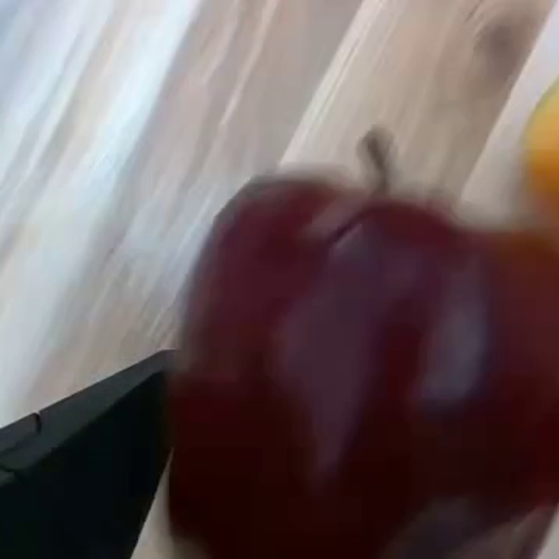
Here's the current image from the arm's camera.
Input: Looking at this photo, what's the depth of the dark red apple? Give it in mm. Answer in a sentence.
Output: The depth is 74 millimeters.
